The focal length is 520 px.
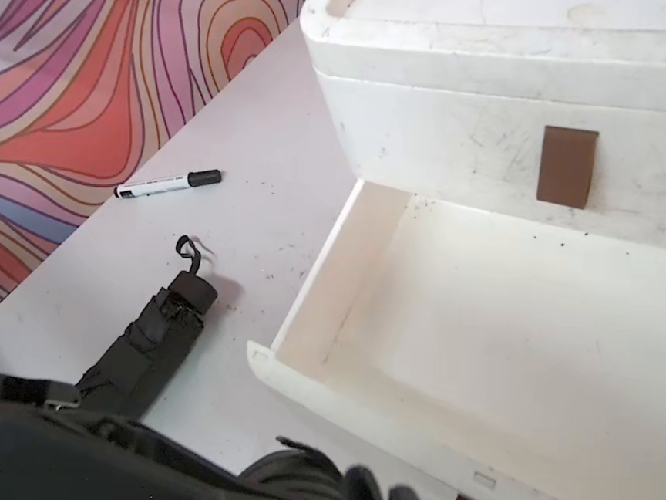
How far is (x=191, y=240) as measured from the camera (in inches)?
21.36

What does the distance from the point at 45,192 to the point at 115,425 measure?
0.635m

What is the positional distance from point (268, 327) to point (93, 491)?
0.367 metres

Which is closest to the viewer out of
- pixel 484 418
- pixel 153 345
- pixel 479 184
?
pixel 479 184

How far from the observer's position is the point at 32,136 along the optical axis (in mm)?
614

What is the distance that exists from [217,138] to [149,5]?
0.190 m

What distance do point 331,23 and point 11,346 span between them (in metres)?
0.499

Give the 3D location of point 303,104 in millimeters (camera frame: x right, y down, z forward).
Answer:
(-40, -170, 636)

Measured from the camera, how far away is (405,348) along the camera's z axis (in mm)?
339

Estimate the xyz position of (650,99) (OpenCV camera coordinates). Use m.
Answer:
(0.116, -0.052, 0.193)

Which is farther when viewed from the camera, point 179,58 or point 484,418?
point 179,58

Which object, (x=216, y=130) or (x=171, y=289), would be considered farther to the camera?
(x=216, y=130)

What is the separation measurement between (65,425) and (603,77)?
0.203 metres

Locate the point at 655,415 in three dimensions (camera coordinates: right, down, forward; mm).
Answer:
(164, 78, 278)

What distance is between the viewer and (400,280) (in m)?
0.360

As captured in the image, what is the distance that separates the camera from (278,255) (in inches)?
20.30

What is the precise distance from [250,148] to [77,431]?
0.534 metres

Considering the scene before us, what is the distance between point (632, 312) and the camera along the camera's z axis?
304 mm

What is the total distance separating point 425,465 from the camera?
23.2cm

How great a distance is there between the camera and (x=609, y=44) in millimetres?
192

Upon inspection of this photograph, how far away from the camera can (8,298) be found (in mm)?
593

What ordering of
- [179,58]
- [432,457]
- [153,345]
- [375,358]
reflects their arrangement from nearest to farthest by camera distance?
[432,457] → [375,358] → [153,345] → [179,58]

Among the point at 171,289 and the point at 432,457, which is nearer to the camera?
the point at 432,457
